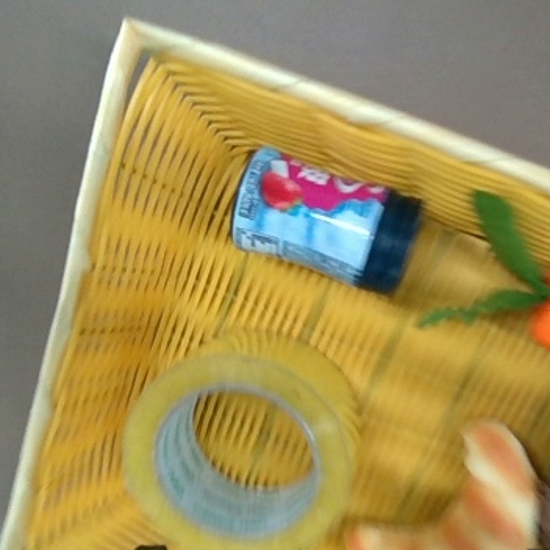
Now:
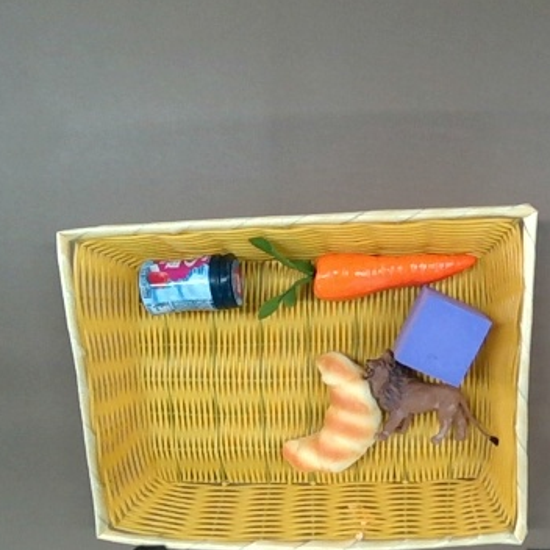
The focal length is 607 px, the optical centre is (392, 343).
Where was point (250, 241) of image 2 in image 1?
[475, 195]
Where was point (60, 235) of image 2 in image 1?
[129, 29]
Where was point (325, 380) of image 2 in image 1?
[472, 466]
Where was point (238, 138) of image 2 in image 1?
[508, 0]
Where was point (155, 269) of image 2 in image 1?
[280, 171]
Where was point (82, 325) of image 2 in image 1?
[103, 215]
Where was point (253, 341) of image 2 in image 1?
[376, 351]
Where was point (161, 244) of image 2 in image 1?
[309, 129]
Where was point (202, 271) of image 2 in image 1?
[366, 211]
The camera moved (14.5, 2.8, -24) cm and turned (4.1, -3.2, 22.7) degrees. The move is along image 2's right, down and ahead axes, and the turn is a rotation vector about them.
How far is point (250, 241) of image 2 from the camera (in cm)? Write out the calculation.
In image 1: (475, 195)
Lens distortion: small
Without the rotation = (475, 195) rotated by (-4.1, 3.2, -22.7) degrees = (453, 212)
Parallax in x = 453 - 250 = 203 px
Pixels from centre = 453 - 392 = 61 px
Depth = (focal length × move right - pixels from centre × move ahead) / parallax = (607 × 14.5 - 61 × (-24)) / 203 = (8801.5 - (-1464)) / 203 = 10265.5 / 203 = 50.6 cm
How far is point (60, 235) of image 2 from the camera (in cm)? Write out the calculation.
In image 1: (129, 29)
Lens distortion: small
Without the rotation = (129, 29) rotated by (-4.1, 3.2, -22.7) degrees = (88, 199)
Parallax in y = 199 - 235 = -36 px
Pixels from centre = 199 - 343 = -144 px
Depth = (focal length × move down - pixels from centre × move ahead) / parallax = (607 × 2.8 - (-144) × (-24)) / (-36) = (1699.6 - 3456) / (-36) = -1756.4 / (-36) = 48.8 cm
